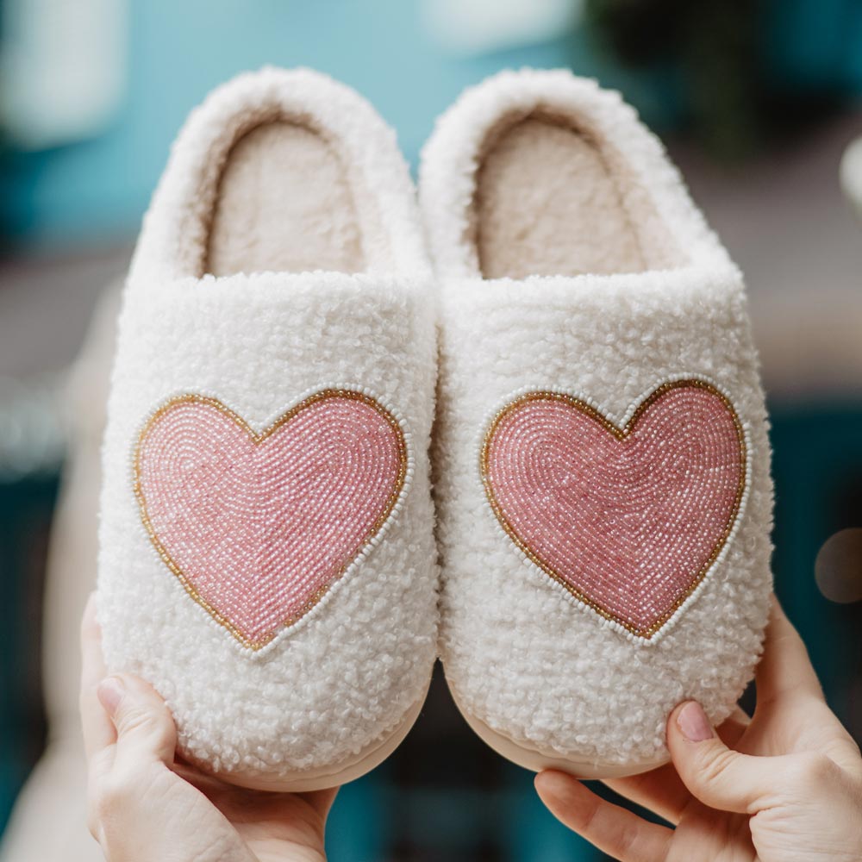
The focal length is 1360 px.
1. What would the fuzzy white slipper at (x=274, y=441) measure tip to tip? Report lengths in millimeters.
249 mm
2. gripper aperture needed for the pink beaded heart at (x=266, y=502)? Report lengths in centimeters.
9.2 cm
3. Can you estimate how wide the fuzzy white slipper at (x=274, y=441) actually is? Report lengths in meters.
0.109 m
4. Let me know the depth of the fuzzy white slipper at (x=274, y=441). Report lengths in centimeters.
46.6 cm
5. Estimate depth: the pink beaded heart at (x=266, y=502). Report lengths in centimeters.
46.4 cm
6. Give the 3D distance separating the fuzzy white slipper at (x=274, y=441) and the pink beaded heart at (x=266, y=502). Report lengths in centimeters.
2.1 cm
